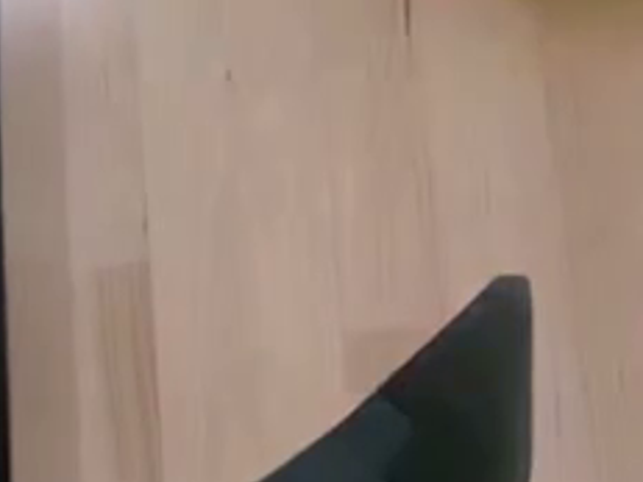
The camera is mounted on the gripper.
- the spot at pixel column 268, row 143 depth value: 0.380 metres
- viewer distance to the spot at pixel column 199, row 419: 0.391 metres
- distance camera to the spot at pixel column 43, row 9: 0.463 metres
